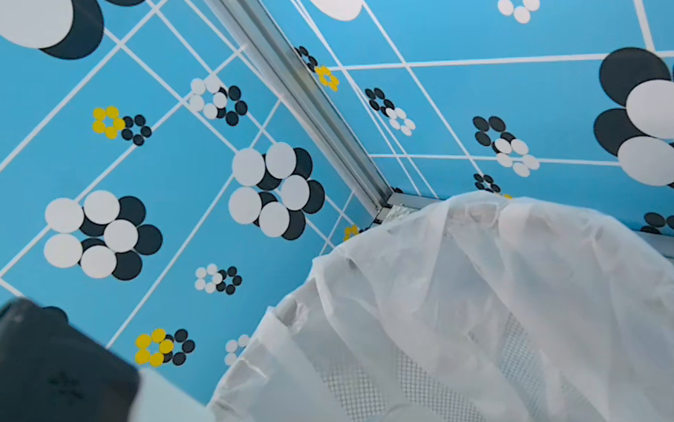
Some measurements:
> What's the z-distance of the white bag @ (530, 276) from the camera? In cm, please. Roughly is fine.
23 cm
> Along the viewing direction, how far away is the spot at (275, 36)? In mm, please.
632 mm
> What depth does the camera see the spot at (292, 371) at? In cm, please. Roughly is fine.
26 cm
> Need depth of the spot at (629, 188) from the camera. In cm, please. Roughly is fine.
46 cm
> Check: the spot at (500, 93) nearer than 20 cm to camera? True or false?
False
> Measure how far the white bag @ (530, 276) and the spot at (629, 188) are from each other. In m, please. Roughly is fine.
0.31 m
